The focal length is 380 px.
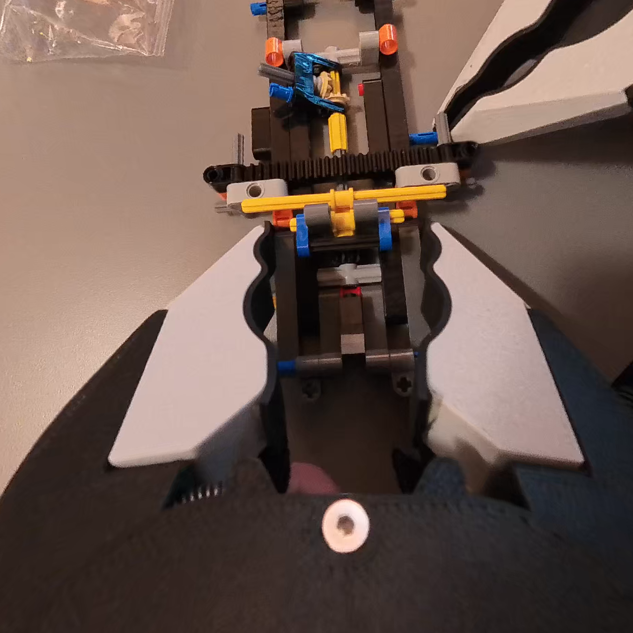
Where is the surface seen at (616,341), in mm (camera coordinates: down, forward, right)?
(8, 135, 113)

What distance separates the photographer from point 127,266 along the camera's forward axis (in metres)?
0.16

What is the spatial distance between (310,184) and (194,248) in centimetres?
5.6

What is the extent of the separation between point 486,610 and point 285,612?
0.02 metres

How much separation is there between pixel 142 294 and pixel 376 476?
0.376 feet

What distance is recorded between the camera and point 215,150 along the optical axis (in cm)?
16.1

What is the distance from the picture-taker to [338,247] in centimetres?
12.9

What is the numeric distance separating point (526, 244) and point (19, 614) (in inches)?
6.35

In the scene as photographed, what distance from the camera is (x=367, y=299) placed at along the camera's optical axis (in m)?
0.14

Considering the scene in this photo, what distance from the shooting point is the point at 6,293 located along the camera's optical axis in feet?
0.55

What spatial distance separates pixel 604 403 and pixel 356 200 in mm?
83

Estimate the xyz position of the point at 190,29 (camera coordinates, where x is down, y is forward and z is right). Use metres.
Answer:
(-0.138, 0.168, -0.060)

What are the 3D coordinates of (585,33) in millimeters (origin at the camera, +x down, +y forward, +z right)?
(-99, 112, 95)

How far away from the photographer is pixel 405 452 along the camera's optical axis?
0.14m

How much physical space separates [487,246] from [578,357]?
0.08m

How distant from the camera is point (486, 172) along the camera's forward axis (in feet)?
0.48

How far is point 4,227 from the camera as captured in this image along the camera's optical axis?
0.17 metres

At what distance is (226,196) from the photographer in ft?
0.46
